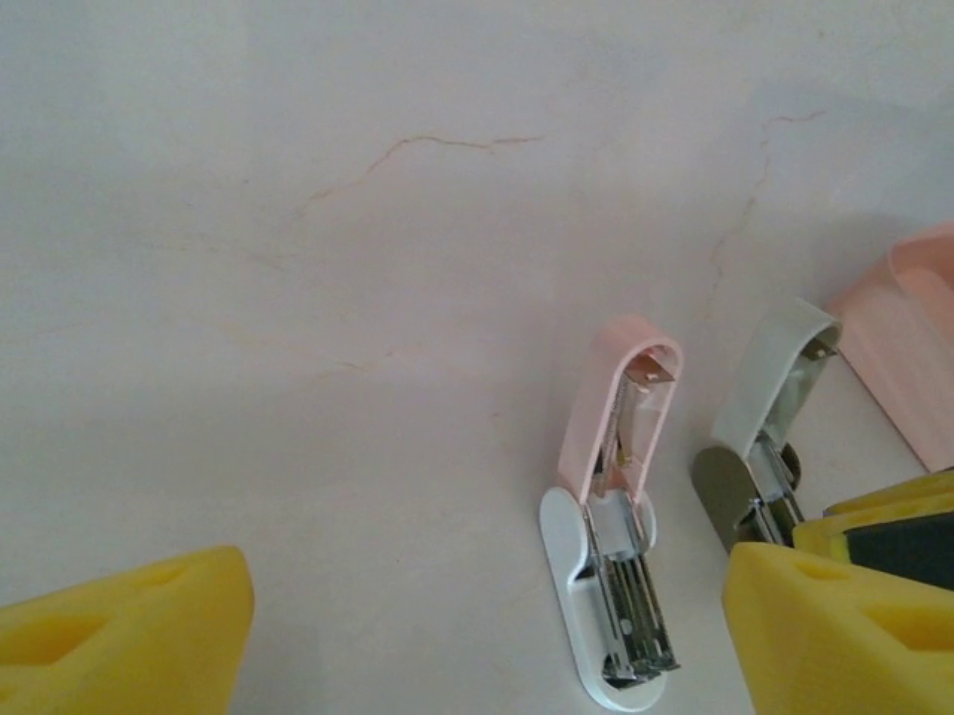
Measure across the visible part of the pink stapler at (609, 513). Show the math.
Actual size ≈ 3.5 cm
Opposite edges: (540, 513), (653, 514)
Size in pixels = √((653 - 540)² + (514 - 513)²) = 113 px
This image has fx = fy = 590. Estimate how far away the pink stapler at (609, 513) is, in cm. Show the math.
Depth = focal length × actual size / size in pixels = 590 × 3.5 / 113 = 18.3 cm
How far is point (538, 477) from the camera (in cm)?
19.9
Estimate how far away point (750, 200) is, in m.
0.314
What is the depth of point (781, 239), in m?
0.306
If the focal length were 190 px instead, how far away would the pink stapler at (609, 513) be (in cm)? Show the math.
Depth = focal length × actual size / size in pixels = 190 × 3.5 / 113 = 5.9 cm
